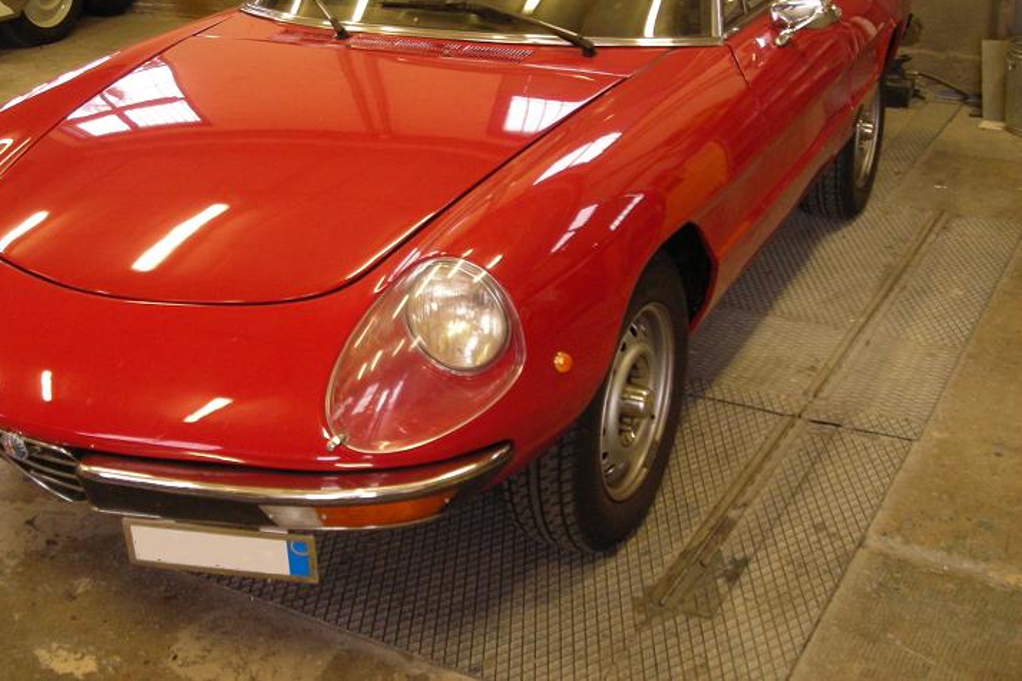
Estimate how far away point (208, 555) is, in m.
2.230
